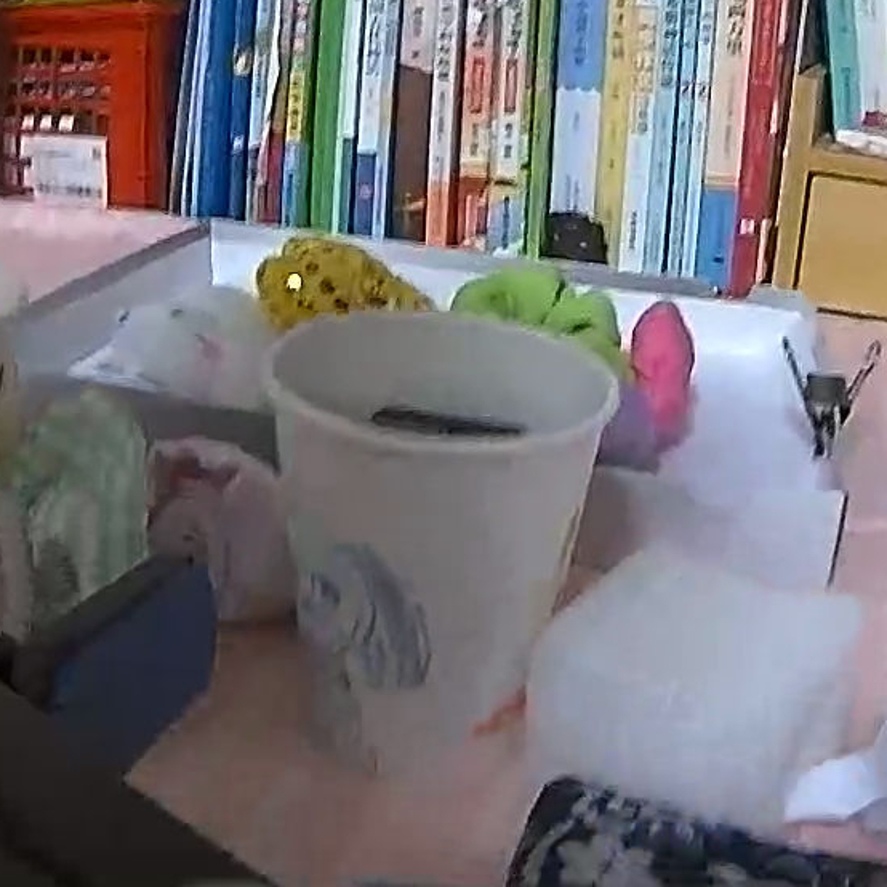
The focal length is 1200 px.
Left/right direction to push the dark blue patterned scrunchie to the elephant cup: left.
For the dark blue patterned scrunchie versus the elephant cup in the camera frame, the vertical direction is down.
